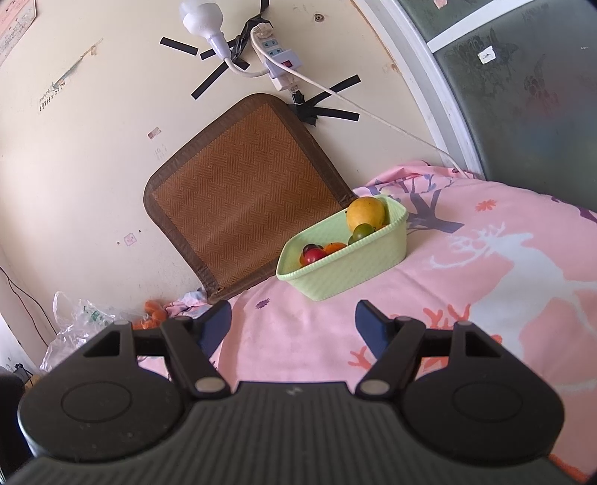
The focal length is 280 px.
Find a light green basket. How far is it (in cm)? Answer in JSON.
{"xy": [353, 265], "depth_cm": 30.5}
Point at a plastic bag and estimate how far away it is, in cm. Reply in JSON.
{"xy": [79, 320], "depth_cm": 53.2}
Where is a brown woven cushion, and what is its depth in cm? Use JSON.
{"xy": [253, 179], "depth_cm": 56.6}
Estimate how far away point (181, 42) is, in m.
0.489
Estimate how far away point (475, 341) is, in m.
0.071
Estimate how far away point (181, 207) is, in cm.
58.2
